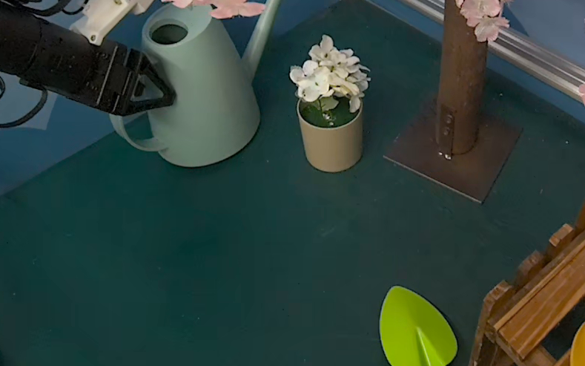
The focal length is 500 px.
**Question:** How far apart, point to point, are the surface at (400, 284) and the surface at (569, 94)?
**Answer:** 33.9 centimeters

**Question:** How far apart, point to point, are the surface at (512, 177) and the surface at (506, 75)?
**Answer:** 16.8 centimeters

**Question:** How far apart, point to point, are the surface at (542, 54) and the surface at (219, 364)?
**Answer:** 55.2 centimeters

